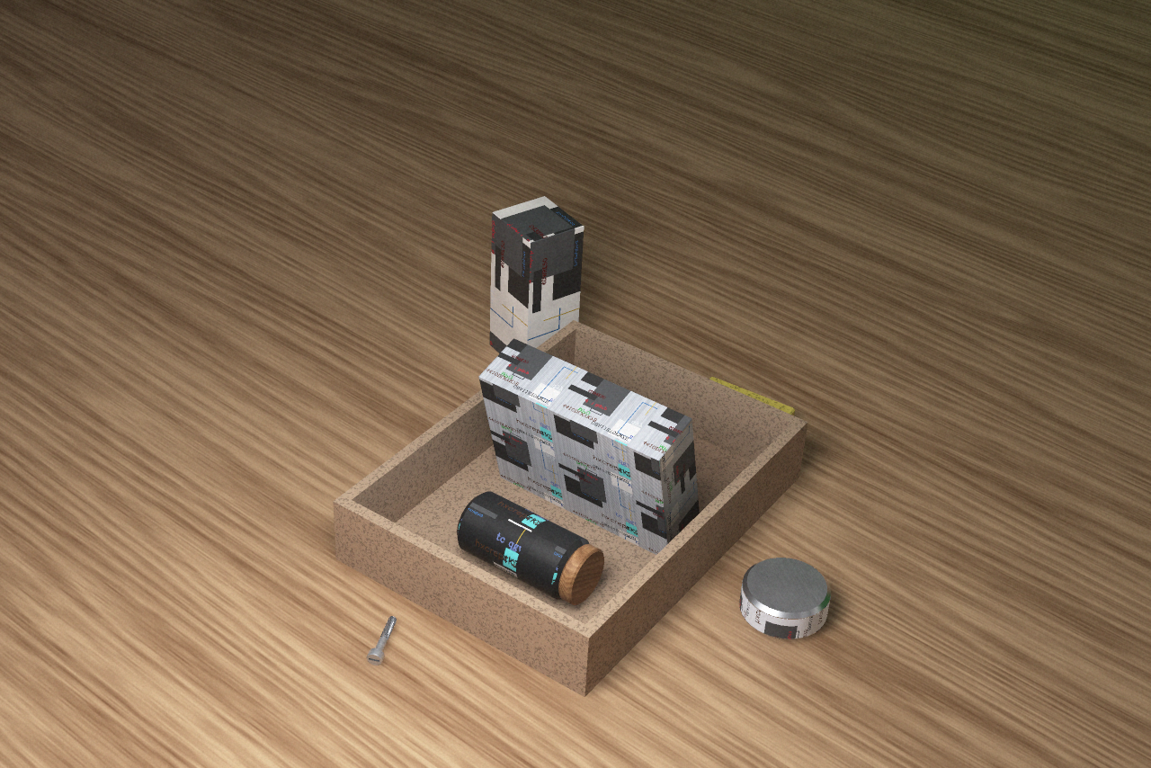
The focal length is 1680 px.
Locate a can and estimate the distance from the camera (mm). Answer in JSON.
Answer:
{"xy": [784, 598], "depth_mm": 1592}

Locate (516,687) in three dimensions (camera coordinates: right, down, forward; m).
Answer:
(-0.054, 0.277, 1.531)

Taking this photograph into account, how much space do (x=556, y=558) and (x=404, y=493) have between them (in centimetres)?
19.7

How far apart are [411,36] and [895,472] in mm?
1209

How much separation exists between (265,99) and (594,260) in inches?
24.61

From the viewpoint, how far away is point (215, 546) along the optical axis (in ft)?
5.464

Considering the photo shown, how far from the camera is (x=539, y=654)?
1.534 m

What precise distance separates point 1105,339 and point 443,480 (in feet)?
2.772

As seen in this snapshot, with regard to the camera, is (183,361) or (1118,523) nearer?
(1118,523)

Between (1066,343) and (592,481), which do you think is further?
(1066,343)

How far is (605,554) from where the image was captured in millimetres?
1678

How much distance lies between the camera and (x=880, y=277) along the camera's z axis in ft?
6.980

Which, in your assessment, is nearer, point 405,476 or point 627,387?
point 405,476

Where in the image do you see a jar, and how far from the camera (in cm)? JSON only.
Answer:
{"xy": [530, 548], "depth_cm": 159.7}

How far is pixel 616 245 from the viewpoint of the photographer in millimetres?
2161

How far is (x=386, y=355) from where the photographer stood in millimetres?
1941

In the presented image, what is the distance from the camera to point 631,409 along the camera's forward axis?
1.601 meters

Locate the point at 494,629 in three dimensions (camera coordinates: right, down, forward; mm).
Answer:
(-75, 228, 1558)

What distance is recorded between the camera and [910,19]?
2.781m
